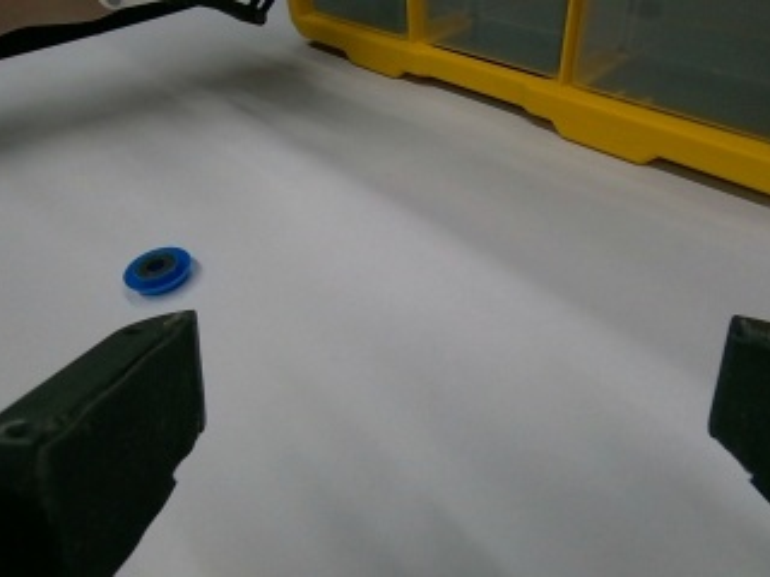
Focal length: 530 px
Q: With an aperture of 0.04 meters, is the gripper too narrow for the blue disc? Return a boolean.
A: false
Q: Which direction, right or left, gets the blue disc over to the organizer near [735, 90]?
A: right
Q: Direction in the image for moving the organizer near [735, 90] to the blue disc? Answer up or down.
A: down
